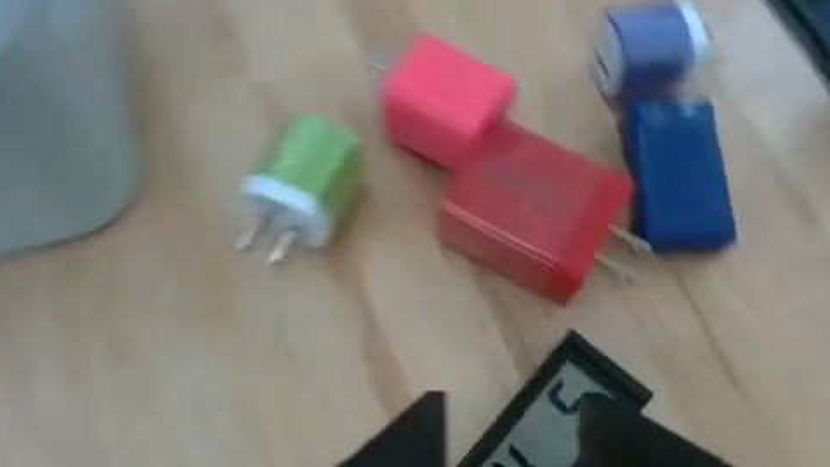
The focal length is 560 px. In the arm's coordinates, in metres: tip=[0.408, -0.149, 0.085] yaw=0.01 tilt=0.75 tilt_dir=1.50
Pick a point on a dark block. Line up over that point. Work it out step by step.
Dark block: at (551, 450)
Spot straight below the gripper: (473, 465)
Error right in the image ≈ 0.026 m
Error up in the image ≈ 0.005 m
Image right, in the arm's axes = (cos(yaw), sin(yaw)) = (cos(0.01), sin(0.01)) = (1.000, 0.010)
Image up, in the arm's axes = (-sin(yaw), cos(yaw)) = (-0.010, 1.000)
Move = error right * image right + error up * image up = 0.026 * (1.000, 0.010) + 0.005 * (-0.010, 1.000) = (0.026, 0.005) m
Goal = tip + move = (0.408, -0.149) + (0.026, 0.005) = (0.434, -0.144) m
Distance to move = sqrt(0.026^2 + 0.005^2) = 0.026 m
Lined up already (within 0.02 m)? 0.026 >= 0.02, so no
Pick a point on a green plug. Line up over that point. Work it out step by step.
Green plug: at (303, 177)
Spot straight below the gripper: (473, 465)
Error right in the image ≈ -0.060 m
Error up in the image ≈ 0.093 m
Image right, in the arm's axes = (cos(yaw), sin(yaw)) = (cos(0.01), sin(0.01)) = (1.000, 0.010)
Image up, in the arm's axes = (-sin(yaw), cos(yaw)) = (-0.010, 1.000)
Move = error right * image right + error up * image up = -0.060 * (1.000, 0.010) + 0.093 * (-0.010, 1.000) = (-0.061, 0.092) m
Goal = tip + move = (0.408, -0.149) + (-0.061, 0.092) = (0.347, -0.057) m
Distance to move = sqrt((-0.061)^2 + 0.092^2) = 0.110 m
Lined up already (within 0.02 m)? 0.110 >= 0.02, so no
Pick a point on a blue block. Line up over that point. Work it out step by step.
Blue block: at (676, 169)
Spot straight below the gripper: (473, 465)
Error right in the image ≈ 0.080 m
Error up in the image ≈ 0.112 m
Image right, in the arm's axes = (cos(yaw), sin(yaw)) = (cos(0.01), sin(0.01)) = (1.000, 0.010)
Image up, in the arm's axes = (-sin(yaw), cos(yaw)) = (-0.010, 1.000)
Move = error right * image right + error up * image up = 0.080 * (1.000, 0.010) + 0.112 * (-0.010, 1.000) = (0.079, 0.113) m
Goal = tip + move = (0.408, -0.149) + (0.079, 0.113) = (0.487, -0.036) m
Distance to move = sqrt(0.079^2 + 0.113^2) = 0.138 m
Lined up already (within 0.02 m)? 0.138 >= 0.02, so no
